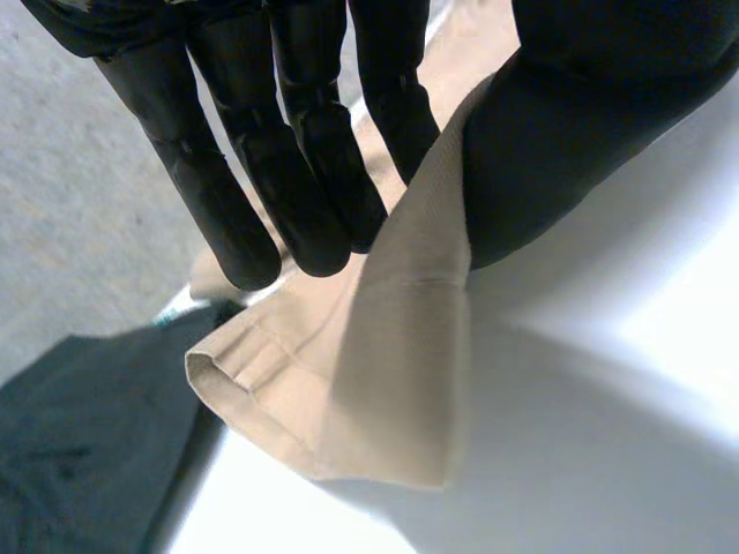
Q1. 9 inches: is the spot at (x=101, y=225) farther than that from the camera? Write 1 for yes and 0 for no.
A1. 1

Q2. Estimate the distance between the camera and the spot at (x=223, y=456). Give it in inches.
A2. 10.5

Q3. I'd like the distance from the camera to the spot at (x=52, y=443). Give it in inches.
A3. 11.2

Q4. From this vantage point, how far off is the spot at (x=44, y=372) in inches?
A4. 15.3

